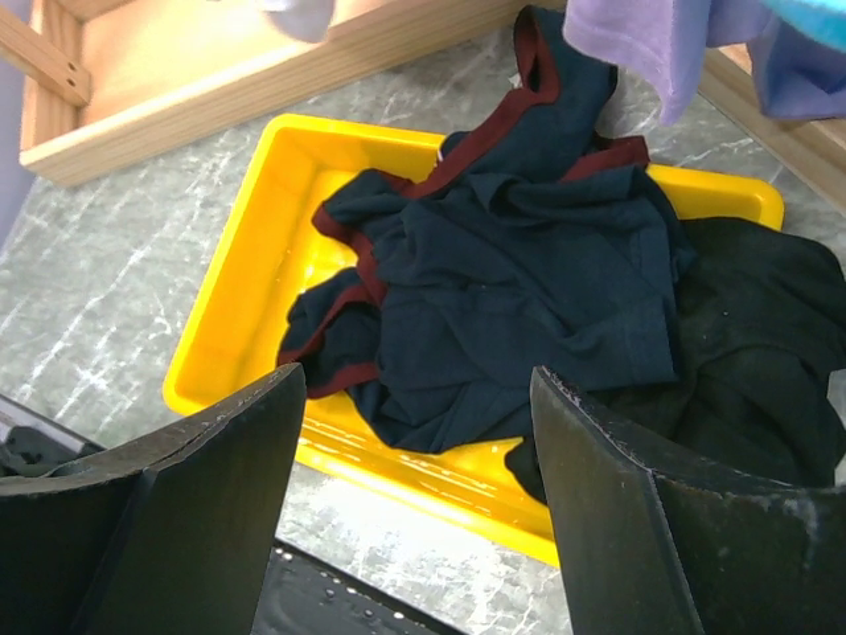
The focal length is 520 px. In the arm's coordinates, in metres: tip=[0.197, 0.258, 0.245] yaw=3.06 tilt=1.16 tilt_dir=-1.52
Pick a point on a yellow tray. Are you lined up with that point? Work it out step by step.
Yellow tray: pixel (271, 254)
Going straight down, the gripper lands at: (530, 425)
Error right in the image ≈ -0.206 m
Error up in the image ≈ 0.144 m
Image right, in the arm's axes = (cos(yaw), sin(yaw)) = (cos(3.06), sin(3.06)) = (-0.997, 0.082)
Image up, in the arm's axes = (-sin(yaw), cos(yaw)) = (-0.082, -0.997)
Move = error right × image right + error up × image up = -0.206 × (-0.997, 0.082) + 0.144 × (-0.082, -0.997) = (0.194, -0.160) m
New position = tip + move = (0.197, 0.258) + (0.194, -0.160) = (0.391, 0.098) m
Length of the move = √(0.194² + (-0.160)²) = 0.251 m
Lined up (within 0.02 m)? 0.251 ≥ 0.02, so no
